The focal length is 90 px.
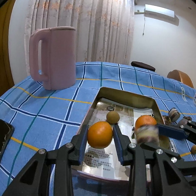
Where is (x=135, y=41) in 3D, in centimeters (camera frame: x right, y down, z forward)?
(102.9, -160.8, 208.7)

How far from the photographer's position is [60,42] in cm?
22.7

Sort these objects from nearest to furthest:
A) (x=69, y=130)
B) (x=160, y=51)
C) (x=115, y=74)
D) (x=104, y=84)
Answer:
1. (x=69, y=130)
2. (x=104, y=84)
3. (x=115, y=74)
4. (x=160, y=51)

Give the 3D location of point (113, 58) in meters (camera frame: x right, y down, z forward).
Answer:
(0.302, -0.811, 1.740)

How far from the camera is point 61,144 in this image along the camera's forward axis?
13.9cm

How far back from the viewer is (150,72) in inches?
15.54

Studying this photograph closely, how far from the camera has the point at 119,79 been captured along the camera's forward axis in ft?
1.245

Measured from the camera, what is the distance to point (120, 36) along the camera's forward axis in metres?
1.683

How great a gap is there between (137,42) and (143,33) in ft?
1.112

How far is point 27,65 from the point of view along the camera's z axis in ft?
1.990

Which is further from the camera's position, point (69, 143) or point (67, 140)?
point (67, 140)

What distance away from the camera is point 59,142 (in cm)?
14.2

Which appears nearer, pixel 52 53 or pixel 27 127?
pixel 27 127

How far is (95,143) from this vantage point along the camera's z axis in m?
0.104

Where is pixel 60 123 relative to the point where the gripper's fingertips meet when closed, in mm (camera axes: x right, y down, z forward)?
(-82, 10, 51)

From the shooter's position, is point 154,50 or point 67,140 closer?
point 67,140

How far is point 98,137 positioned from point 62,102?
0.552ft

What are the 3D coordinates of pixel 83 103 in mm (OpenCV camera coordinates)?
(-38, 13, 246)

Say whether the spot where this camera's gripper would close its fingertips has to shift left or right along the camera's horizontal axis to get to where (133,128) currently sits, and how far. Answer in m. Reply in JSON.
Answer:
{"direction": "right", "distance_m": 0.075}

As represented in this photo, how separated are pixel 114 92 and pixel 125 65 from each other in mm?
242

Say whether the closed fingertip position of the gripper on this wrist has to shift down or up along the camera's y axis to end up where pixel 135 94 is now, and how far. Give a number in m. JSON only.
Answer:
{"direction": "up", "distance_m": 0.051}

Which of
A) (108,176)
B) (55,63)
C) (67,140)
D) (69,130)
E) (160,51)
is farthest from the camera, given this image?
(160,51)

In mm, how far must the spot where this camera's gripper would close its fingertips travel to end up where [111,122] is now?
65

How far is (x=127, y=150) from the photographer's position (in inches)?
2.80

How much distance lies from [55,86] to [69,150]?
0.266m

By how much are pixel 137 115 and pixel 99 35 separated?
4.426 feet

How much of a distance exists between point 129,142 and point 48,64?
292 mm
